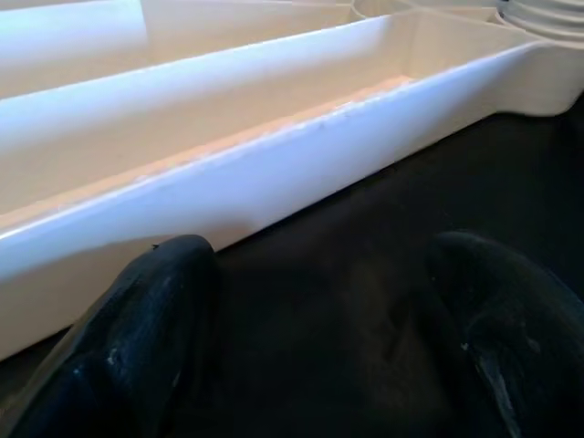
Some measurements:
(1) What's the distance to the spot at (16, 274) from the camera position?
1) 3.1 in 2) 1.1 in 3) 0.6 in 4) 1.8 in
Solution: 1
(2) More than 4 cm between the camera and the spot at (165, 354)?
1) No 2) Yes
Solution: 2
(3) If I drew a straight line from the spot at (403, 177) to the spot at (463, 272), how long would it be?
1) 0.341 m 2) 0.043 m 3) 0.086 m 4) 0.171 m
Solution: 3
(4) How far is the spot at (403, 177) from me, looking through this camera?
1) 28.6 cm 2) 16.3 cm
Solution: 2
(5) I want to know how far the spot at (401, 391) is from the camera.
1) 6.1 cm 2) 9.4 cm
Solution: 2
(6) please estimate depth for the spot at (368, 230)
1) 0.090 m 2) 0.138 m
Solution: 2
